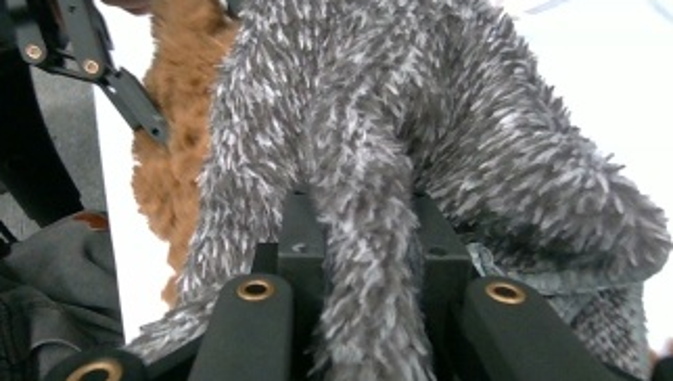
- pixel [222, 243] camera distance: 100 mm
- camera depth of the grey cloth at [368, 279]: 73 mm
- depth to pixel [32, 145]: 449 mm
